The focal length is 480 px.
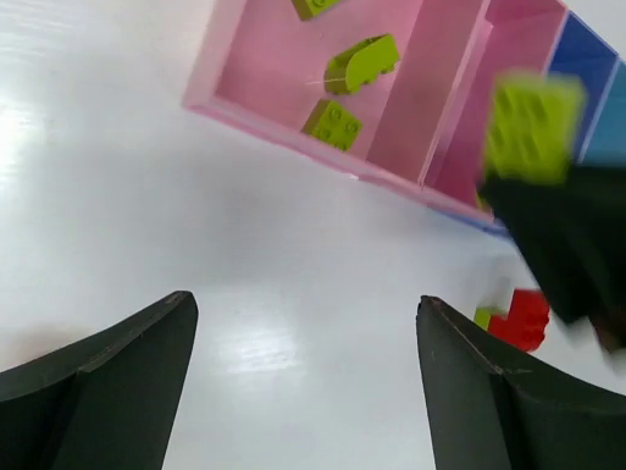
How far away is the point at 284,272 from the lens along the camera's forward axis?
1.216ft

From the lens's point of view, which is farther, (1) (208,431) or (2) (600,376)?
(2) (600,376)

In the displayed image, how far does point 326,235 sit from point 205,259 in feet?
0.319

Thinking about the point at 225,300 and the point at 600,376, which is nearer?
the point at 225,300

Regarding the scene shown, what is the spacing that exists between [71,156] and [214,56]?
0.107 m

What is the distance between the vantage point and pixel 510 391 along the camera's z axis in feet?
0.243

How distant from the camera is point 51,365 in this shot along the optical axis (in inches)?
3.47

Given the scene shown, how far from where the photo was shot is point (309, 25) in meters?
0.339

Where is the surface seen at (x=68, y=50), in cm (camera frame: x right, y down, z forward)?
(-14.1, -10.6, 28.0)

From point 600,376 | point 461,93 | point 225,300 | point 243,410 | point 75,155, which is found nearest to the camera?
point 75,155

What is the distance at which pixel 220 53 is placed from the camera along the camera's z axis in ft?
0.830

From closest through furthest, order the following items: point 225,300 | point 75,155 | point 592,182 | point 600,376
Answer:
point 592,182 → point 75,155 → point 225,300 → point 600,376

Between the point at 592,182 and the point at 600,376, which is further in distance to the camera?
the point at 600,376

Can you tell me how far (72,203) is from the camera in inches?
11.62

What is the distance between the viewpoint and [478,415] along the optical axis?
8.5 centimetres

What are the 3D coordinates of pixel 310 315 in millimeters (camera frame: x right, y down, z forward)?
(-2, 66, 388)

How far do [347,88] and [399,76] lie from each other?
0.067 m

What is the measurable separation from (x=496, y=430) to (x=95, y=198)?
28.4cm

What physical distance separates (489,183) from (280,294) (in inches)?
7.78

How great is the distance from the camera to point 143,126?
1.003 feet

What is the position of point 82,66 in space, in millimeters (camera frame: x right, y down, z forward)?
(-135, -99, 284)

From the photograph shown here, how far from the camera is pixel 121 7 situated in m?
0.288

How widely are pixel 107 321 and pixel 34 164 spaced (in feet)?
0.356
